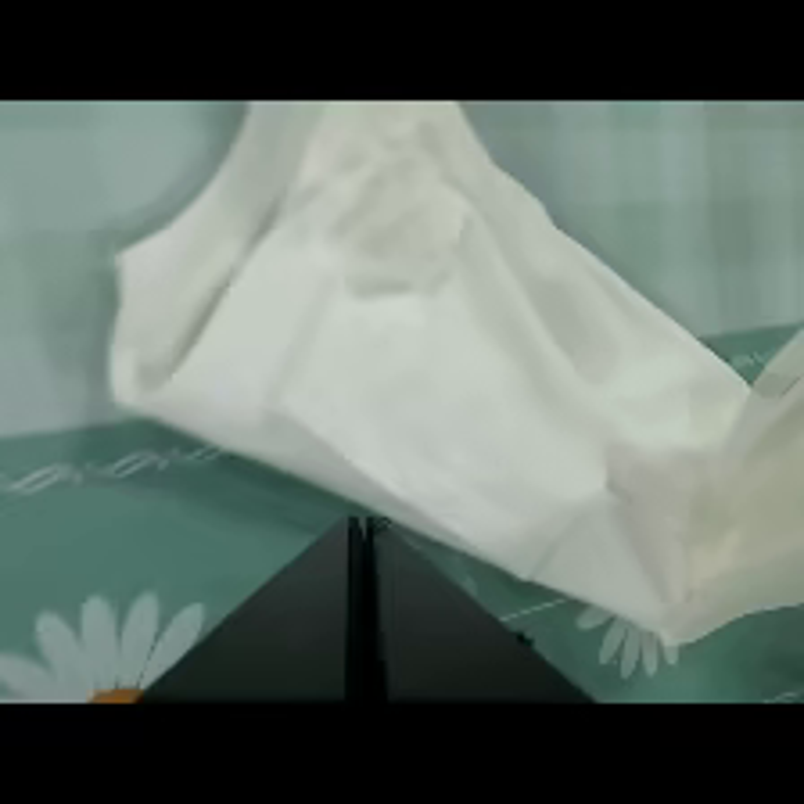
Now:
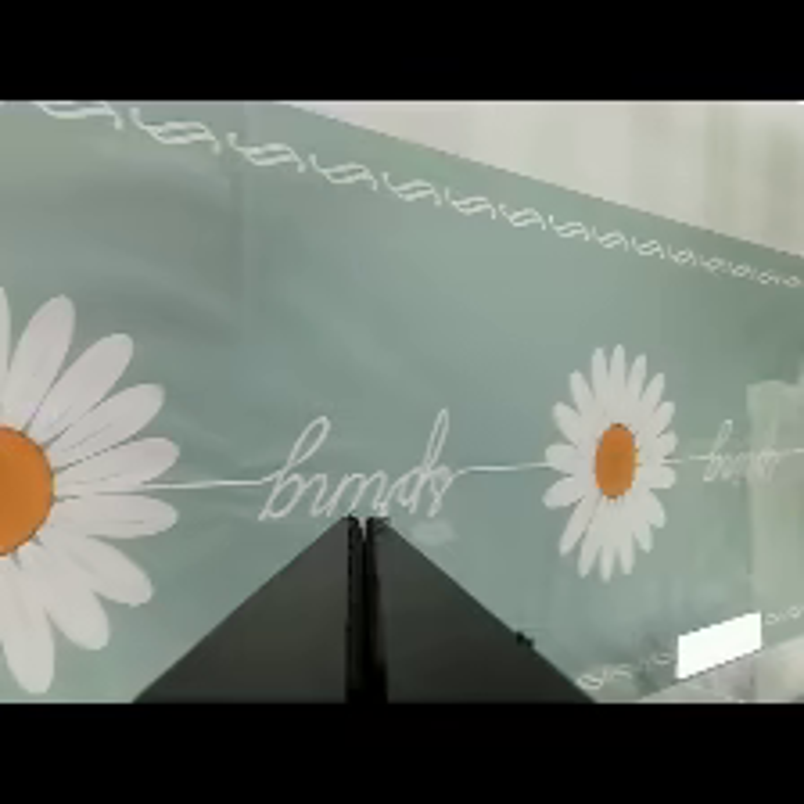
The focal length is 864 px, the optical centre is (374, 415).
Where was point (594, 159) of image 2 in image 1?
[590, 320]
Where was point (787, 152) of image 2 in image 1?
out of view
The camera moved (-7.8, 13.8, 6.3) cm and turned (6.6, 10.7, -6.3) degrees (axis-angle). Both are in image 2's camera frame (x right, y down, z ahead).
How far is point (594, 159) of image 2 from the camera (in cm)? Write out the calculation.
Same point in image 1: (590, 320)
Lens distortion: small
Without the rotation = (590, 320) rotated by (-6.6, -10.7, 6.3) degrees = (427, 436)
Parallax in y = 436 - 159 = 277 px
Pixels from centre = 436 - 415 = 21 px
Depth = (focal length · move down - pixels from centre · move ahead) / parallax = (864 · 13.8 - 21 · 6.3) / 277 = (11923.2 - 132.3) / 277 = 11790.9 / 277 = 42.6 cm
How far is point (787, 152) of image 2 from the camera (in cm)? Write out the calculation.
Same point in image 1: out of view, so can't triangulate
Estimated depth ≈ 55.8 cm
